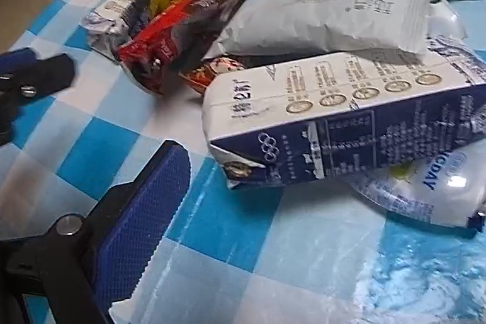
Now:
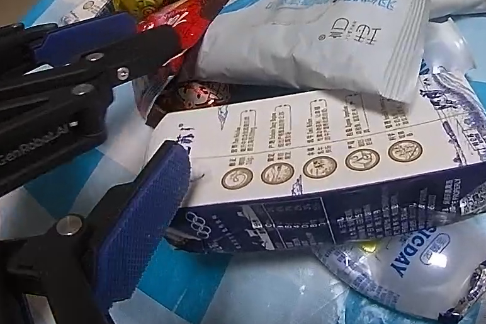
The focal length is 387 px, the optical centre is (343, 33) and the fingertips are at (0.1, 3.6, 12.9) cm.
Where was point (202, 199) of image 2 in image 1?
[272, 122]
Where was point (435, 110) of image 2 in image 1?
[443, 57]
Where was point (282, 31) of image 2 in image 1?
[313, 7]
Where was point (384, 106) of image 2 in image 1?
[403, 57]
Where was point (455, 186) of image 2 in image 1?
[468, 102]
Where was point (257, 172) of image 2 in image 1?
[315, 101]
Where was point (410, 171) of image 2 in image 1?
[436, 89]
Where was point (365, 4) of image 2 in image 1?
out of view
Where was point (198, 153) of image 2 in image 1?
[259, 95]
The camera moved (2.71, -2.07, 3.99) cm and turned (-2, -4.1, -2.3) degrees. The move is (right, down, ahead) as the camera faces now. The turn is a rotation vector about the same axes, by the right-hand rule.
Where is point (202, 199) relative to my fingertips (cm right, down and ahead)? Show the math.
In image 1: (272, 122)
Lens distortion: too large to triangulate
Depth ≈ 11.1 cm
Right of the camera ≈ -4.6 cm
Down from the camera ≈ 5.4 cm
From the fingertips = (right, down, depth) - fingertips = (-4.6, 5.4, 11.1) - (0.1, 3.6, 12.9) = (-4.7, 1.8, -1.8) cm
Between the fingers? maybe
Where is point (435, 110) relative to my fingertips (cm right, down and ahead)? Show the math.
In image 1: (443, 57)
Lens distortion: small
Without the rotation = (443, 57) rotated by (2, 4.1, 2.3) degrees = (472, 48)
Disparity in y = 48 - 110 = -62 px
Pixels from centre = 48 - 33 = 15 px
Depth = (focal length × move down - pixels from centre × move ahead) / disparity = (387 × (-2.07) - 15 × 3.99) / (-62) = (-801.09 - 59.85) / (-62) = -860.94 / (-62) = 13.9 cm
Right of the camera ≈ 3.4 cm
Down from the camera ≈ 2.9 cm
From the fingertips = (right, down, depth) - fingertips = (3.4, 2.9, 13.9) - (0.1, 3.6, 12.9) = (3.3, -0.7, 1.0) cm
Between the fingers? maybe
